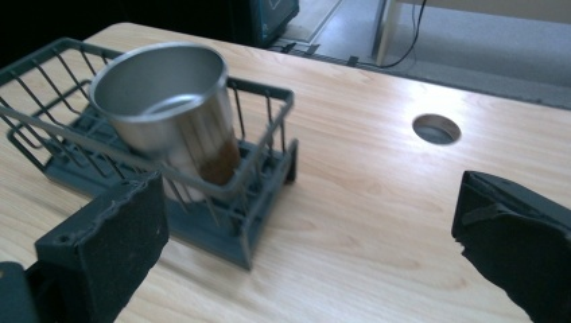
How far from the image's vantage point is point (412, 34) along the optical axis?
5.850ft

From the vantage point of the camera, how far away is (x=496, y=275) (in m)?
0.07

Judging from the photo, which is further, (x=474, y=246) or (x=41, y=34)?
(x=41, y=34)

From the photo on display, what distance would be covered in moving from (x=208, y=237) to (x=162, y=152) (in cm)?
9.2

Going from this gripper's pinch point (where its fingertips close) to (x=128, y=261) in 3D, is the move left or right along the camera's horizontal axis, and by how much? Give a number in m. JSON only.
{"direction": "left", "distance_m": 0.045}

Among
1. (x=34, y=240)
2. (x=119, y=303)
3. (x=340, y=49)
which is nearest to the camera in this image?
(x=119, y=303)

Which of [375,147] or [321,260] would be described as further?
[375,147]

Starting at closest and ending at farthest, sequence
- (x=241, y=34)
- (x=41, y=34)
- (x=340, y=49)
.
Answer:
(x=41, y=34) → (x=241, y=34) → (x=340, y=49)

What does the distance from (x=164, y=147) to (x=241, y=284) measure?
12.1cm

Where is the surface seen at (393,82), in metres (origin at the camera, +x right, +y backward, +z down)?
(0.141, -0.377, -0.101)

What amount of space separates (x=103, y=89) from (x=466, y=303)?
10.88 inches

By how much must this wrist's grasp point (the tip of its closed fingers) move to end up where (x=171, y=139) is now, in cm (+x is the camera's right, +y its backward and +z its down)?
(-6.9, -4.3, -1.8)

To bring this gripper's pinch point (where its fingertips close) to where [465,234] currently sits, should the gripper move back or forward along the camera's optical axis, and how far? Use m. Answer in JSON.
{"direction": "back", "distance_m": 0.033}

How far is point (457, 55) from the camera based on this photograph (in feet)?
5.33

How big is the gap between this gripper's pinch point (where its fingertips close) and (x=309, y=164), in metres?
0.18

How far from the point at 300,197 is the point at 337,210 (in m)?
0.04

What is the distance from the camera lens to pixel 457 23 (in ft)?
6.16

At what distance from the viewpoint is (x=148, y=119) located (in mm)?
145

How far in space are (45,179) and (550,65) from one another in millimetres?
2138

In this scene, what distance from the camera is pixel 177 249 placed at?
0.24 meters

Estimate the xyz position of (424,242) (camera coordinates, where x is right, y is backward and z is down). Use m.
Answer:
(0.112, -0.234, 0.066)

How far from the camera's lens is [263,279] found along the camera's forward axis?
0.22 metres

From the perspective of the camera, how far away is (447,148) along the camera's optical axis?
0.984ft

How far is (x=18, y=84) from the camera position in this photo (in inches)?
15.93

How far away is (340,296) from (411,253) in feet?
0.22

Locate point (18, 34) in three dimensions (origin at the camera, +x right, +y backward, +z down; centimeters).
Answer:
(-82.0, -89.6, -39.0)

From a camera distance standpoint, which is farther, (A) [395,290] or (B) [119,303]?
(A) [395,290]
